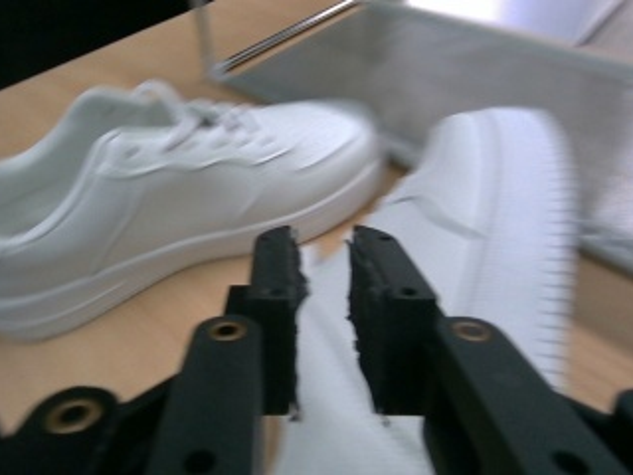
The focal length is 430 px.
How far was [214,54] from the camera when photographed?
0.473m

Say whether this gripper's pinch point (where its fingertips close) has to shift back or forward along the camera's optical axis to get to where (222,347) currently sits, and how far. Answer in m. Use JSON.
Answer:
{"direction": "back", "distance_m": 0.047}

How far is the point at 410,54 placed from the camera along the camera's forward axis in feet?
1.516

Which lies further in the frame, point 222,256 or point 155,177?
point 222,256

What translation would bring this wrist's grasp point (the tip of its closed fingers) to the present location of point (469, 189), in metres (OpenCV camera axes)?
(0.062, -0.028, 0.069)

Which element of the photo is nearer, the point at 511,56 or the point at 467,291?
the point at 467,291

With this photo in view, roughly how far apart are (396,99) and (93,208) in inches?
11.63

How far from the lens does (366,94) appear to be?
412 mm

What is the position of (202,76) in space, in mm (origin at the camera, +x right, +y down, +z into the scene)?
(-120, -169, 442)

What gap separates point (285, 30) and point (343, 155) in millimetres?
298

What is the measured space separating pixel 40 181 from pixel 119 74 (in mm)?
253

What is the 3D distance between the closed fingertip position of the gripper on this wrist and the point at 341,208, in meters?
0.180

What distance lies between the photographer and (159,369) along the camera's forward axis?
23.0 cm

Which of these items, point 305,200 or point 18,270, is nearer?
point 18,270

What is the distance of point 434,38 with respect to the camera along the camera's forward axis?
486mm

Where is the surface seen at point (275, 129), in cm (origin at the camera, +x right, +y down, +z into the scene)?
(-2.5, -6.6, 26.3)

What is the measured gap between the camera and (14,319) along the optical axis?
0.221 meters

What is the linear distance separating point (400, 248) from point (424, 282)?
17 millimetres

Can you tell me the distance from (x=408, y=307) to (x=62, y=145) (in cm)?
23.9

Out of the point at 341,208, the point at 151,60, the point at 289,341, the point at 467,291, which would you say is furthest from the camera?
the point at 151,60

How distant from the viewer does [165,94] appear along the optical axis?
0.237 metres

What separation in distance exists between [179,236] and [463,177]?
0.154 metres

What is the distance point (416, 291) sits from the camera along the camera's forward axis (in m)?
0.078

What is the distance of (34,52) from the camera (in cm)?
103.3

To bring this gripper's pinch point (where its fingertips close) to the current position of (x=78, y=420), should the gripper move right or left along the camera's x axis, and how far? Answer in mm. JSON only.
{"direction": "left", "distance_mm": 32}

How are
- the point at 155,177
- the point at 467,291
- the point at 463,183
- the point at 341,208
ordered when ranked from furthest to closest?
the point at 341,208, the point at 155,177, the point at 463,183, the point at 467,291

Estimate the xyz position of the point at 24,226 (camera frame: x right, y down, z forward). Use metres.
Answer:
(-0.179, -0.007, 0.250)
